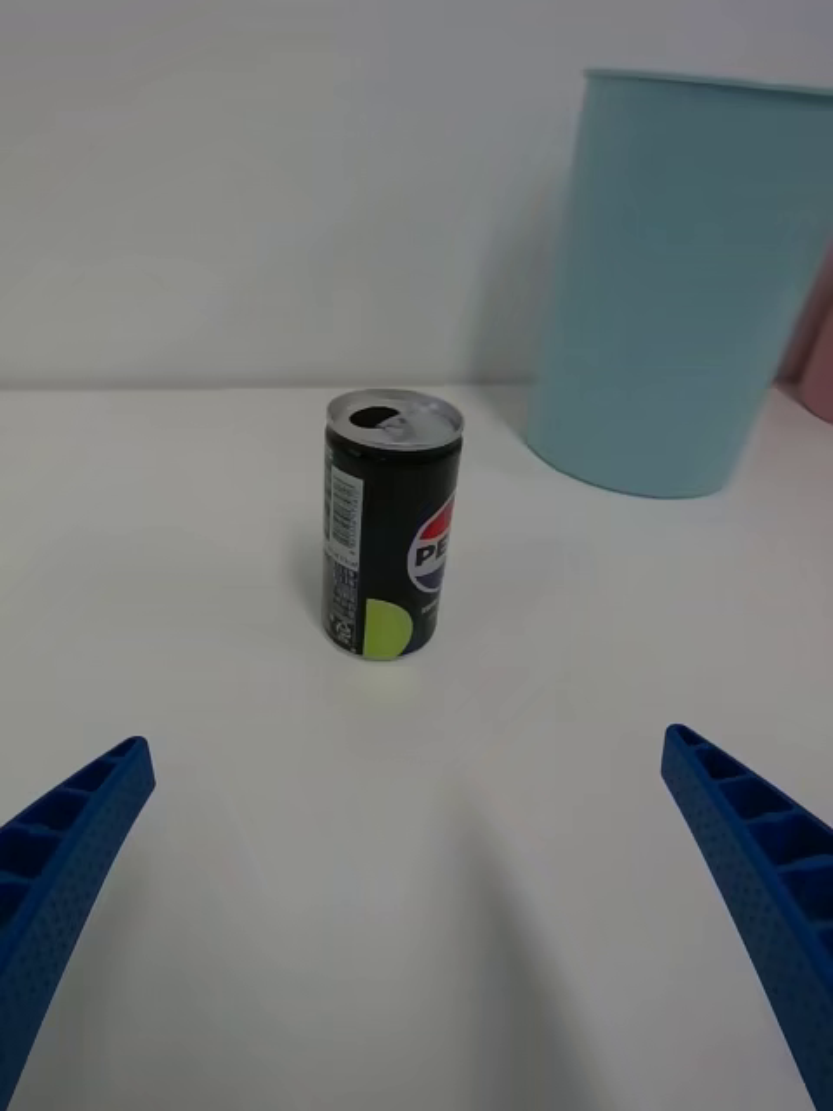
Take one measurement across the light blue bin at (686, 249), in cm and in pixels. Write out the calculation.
True size ≈ 21.7 cm
Edges: (652, 496), (722, 81)
Apparent size = √((722 − 652)² + (496 − 81)²) = 421 px
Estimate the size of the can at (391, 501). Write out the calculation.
True size ≈ 11.3 cm
Edges: (384, 659), (396, 390)
Apparent size = √((396 − 384)² + (659 − 390)²) = 269 px
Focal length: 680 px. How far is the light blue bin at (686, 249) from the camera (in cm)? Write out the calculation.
Depth = focal length × true size / apparent size = 680 × 21.7 / 421 = 35.0 cm
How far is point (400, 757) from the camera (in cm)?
25.0
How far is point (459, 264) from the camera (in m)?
0.521
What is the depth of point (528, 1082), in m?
0.167
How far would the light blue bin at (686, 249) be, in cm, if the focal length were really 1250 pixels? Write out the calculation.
Depth = focal length × true size / apparent size = 1250 × 21.7 / 421 = 64.4 cm
